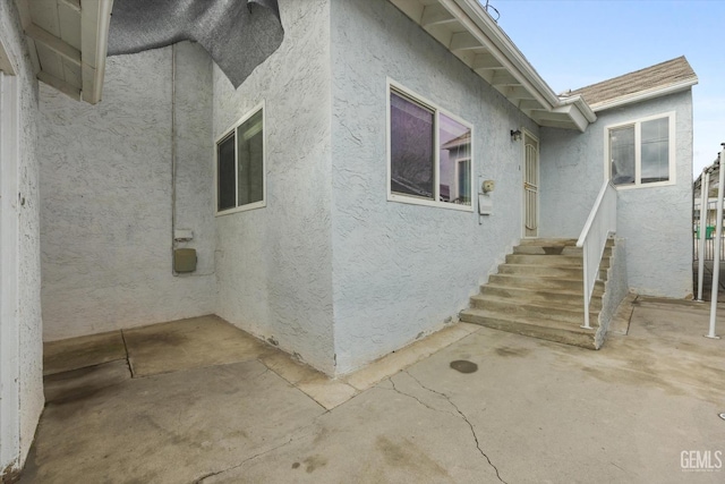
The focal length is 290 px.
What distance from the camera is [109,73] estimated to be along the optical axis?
449 cm

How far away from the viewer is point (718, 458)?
67.8 inches

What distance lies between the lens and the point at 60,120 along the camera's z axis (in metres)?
4.16

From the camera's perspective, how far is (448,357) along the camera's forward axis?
10.7 ft

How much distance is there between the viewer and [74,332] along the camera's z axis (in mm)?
4199

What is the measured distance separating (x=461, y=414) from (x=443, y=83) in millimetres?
3991

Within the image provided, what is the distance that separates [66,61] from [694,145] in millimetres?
9309

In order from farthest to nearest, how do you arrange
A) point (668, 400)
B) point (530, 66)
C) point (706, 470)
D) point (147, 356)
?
point (530, 66) → point (147, 356) → point (668, 400) → point (706, 470)

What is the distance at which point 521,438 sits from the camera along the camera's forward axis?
196 centimetres

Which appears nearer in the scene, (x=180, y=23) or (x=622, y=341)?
(x=180, y=23)

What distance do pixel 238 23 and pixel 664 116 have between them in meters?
7.67

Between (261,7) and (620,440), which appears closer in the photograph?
(620,440)

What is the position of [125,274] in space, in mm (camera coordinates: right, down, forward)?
(-3723, 515, 4598)

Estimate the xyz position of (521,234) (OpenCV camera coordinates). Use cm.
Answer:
(329, -16, 606)

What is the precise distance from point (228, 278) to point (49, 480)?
3309 millimetres

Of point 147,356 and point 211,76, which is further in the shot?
point 211,76

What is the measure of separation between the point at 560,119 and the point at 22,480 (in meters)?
8.62

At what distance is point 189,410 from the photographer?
93.2 inches

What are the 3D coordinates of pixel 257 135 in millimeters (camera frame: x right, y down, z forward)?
(-1443, -1466, 4035)

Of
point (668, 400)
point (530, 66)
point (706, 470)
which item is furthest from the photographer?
point (530, 66)

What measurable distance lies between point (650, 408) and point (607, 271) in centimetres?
262

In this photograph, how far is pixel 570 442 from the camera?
1.90m

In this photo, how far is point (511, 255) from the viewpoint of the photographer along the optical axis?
5441 mm
